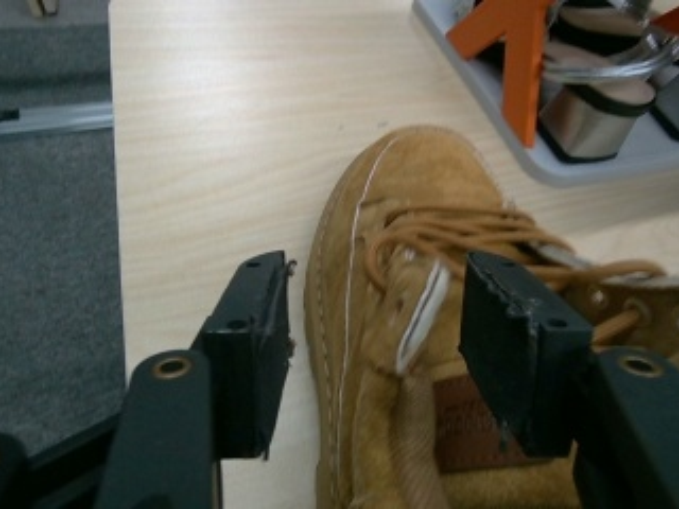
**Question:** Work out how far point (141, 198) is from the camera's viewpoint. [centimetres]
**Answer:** About 28.2 cm.

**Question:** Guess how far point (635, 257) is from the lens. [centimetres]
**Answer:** About 30.9 cm.

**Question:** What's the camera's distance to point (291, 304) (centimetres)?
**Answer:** About 25.5 cm.

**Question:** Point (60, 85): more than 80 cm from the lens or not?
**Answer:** Yes.

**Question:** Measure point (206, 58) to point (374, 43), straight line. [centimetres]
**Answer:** About 14.7 cm.

